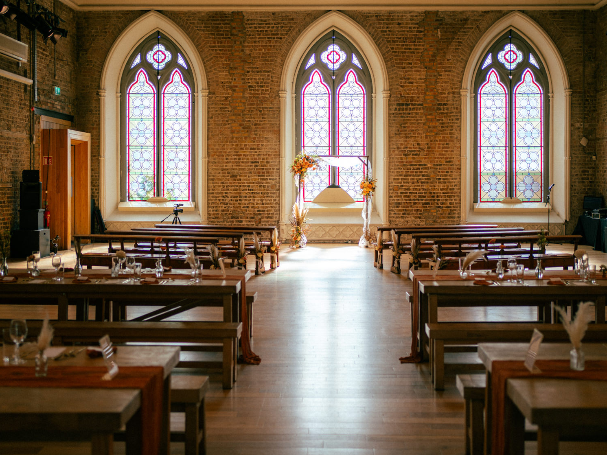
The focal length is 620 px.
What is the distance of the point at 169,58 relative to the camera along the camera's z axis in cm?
1432

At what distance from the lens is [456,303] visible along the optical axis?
5.06 meters

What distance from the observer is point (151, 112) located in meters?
14.5

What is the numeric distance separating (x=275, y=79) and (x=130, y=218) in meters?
4.55

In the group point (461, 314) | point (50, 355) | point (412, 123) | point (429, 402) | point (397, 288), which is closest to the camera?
point (50, 355)

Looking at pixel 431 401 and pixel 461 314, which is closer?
pixel 431 401

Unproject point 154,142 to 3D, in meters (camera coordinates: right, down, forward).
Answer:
(-3.47, -1.98, 14.48)

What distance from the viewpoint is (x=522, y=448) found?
7.83 ft

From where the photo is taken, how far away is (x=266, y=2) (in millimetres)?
13599

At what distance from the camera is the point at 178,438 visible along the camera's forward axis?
9.32 feet

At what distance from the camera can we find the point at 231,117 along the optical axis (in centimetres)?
1384

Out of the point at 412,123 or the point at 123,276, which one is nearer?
the point at 123,276

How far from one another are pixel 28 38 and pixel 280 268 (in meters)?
6.56

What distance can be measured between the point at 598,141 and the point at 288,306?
9939mm

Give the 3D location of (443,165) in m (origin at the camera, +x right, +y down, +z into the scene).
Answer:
(3.11, -1.38, 13.81)

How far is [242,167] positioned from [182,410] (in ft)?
36.9

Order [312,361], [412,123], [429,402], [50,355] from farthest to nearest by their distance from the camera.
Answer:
1. [412,123]
2. [312,361]
3. [429,402]
4. [50,355]

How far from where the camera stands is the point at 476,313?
642 cm

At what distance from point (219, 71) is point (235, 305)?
32.9 feet

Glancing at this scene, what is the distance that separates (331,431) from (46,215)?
9.69 m

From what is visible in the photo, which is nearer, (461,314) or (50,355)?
(50,355)

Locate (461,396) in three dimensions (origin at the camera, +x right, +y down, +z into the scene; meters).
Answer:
(0.98, 1.05, 3.85)

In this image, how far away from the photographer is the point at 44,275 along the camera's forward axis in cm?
486
